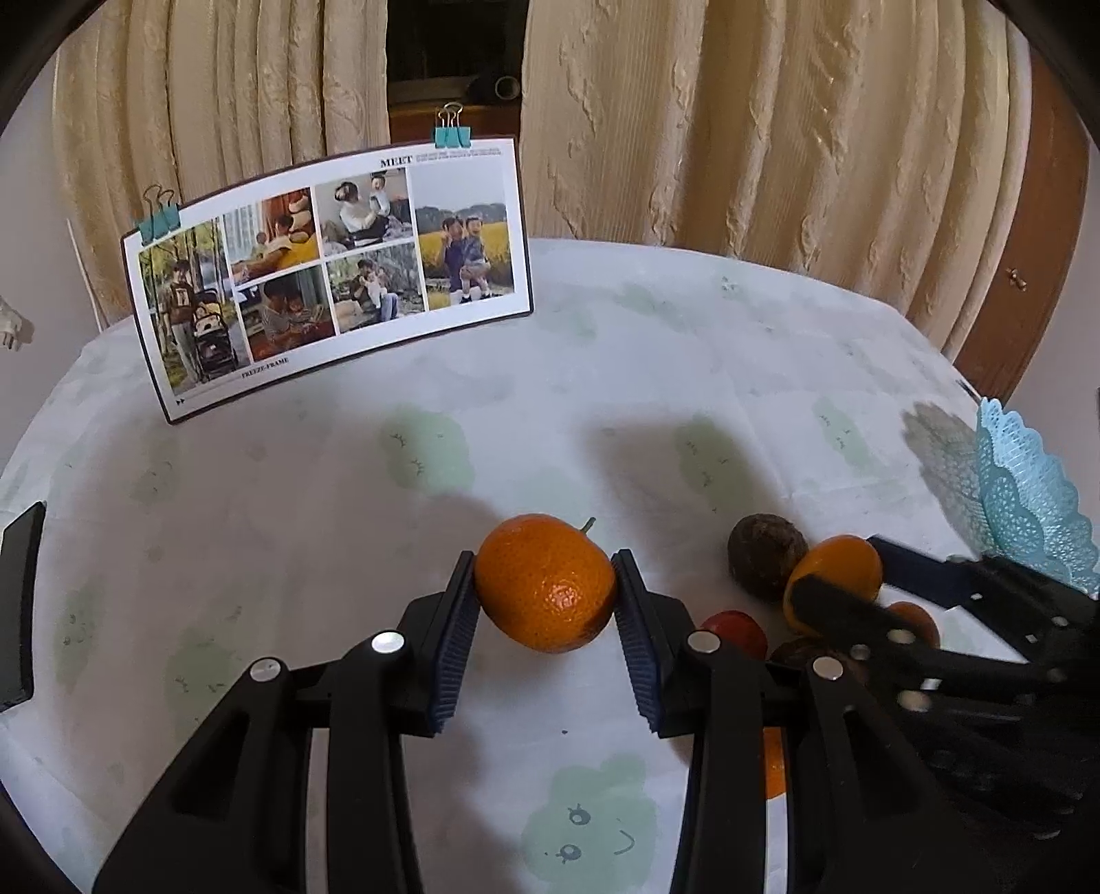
**If this photo were mirrored left-to-right, would the smooth orange fruit at (544, 582) then appear to the left of the photo collage card at (292, 271)?**
yes

**Viewed from the camera, which direction does the smooth orange fruit at (544, 582) move if it trades places with the photo collage card at (292, 271): left or right?**
left

